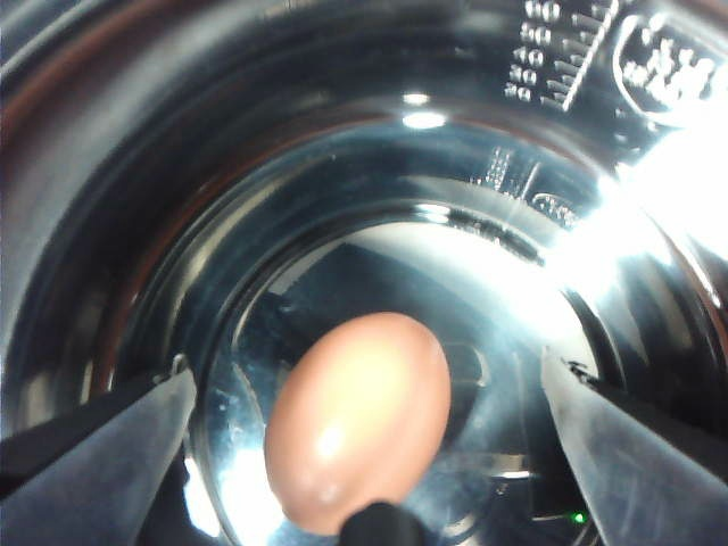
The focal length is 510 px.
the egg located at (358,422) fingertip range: 0.020 metres
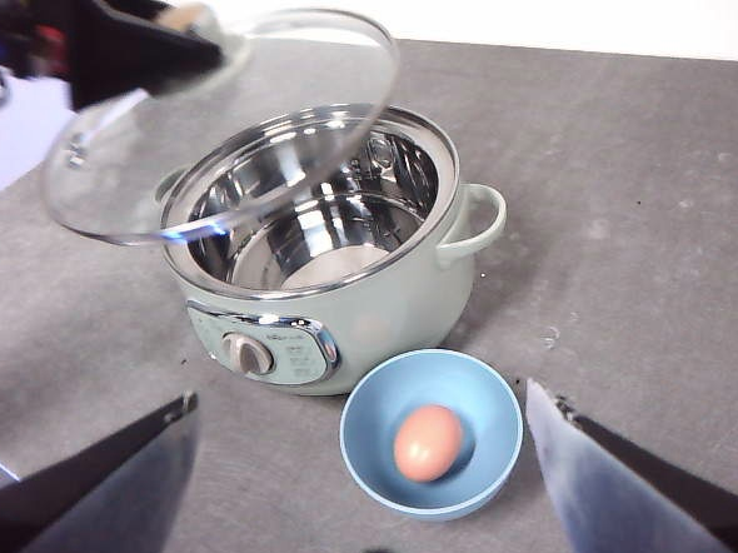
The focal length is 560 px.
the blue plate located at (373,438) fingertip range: 0.279 metres
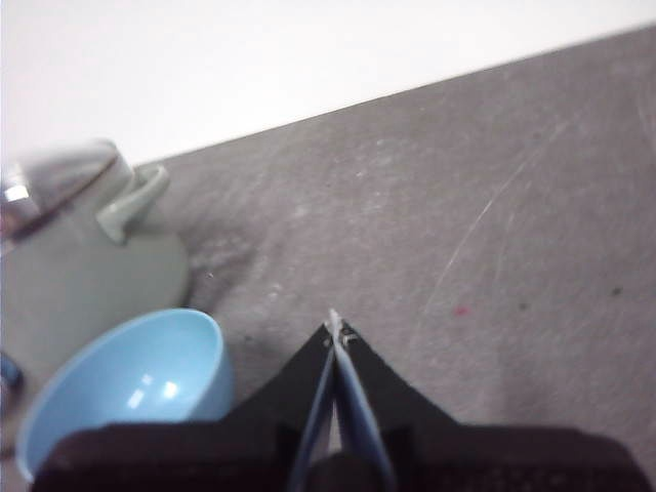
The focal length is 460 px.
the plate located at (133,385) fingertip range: 0.232 metres
